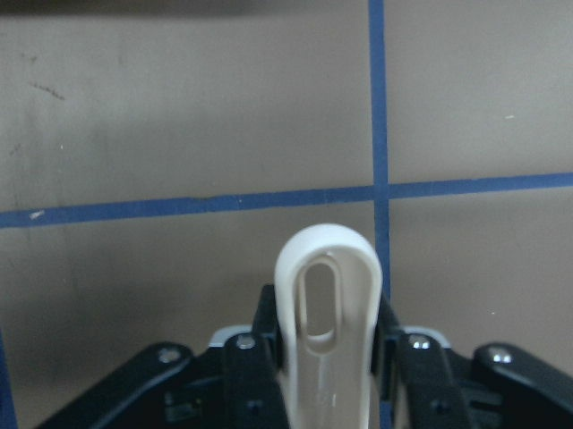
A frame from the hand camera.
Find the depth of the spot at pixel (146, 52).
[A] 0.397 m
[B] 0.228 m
B
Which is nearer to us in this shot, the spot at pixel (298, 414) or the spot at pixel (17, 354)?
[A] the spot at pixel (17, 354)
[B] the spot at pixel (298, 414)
B
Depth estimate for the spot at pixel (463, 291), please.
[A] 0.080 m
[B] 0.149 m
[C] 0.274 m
C
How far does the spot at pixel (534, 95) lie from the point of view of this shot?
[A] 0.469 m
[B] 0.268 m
B
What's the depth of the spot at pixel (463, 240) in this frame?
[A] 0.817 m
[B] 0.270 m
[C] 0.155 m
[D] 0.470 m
B
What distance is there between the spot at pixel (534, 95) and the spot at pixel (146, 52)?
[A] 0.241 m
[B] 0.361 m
A
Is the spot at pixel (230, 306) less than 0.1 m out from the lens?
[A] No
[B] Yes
A
